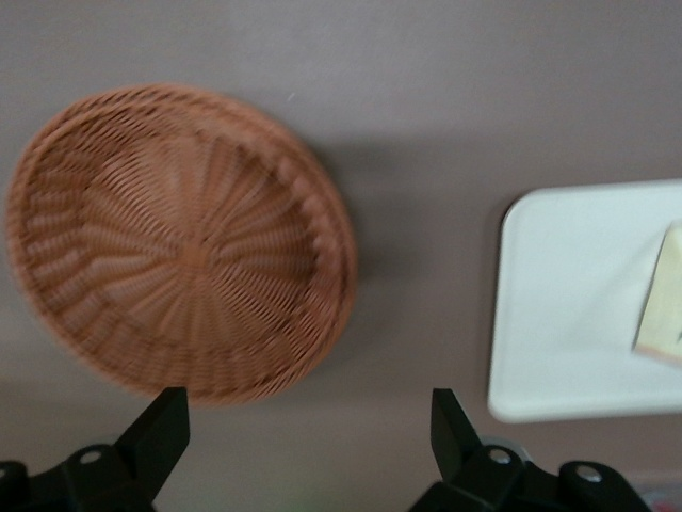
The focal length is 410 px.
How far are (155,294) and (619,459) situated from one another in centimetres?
58.0

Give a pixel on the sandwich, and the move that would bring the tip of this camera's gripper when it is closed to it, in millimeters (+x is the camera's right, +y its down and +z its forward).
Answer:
(663, 309), offset (346, -2, 265)

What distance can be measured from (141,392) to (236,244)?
0.172 meters

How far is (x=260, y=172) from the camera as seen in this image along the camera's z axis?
0.358 metres

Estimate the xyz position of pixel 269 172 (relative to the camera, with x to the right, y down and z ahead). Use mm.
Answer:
(-65, -77, 358)

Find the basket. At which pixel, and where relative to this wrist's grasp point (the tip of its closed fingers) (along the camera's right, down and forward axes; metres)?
(176, 245), offset (-0.145, -0.067, 0.223)

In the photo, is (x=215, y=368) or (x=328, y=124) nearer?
(x=328, y=124)

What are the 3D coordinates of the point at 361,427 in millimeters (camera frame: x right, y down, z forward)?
(21, 196, 489)

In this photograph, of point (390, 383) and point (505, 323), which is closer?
point (505, 323)

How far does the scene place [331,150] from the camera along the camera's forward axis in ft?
1.200

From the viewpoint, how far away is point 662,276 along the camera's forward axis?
0.414 m

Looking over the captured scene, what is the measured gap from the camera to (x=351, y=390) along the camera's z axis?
1.535 ft

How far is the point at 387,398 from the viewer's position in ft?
1.550

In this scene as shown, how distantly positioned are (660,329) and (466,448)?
446 mm

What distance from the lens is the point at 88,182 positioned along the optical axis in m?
0.359

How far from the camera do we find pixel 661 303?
0.426 metres

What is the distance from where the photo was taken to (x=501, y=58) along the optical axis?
1.112ft

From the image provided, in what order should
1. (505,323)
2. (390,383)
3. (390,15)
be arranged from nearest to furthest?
1. (390,15)
2. (505,323)
3. (390,383)

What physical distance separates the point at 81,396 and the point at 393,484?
390mm
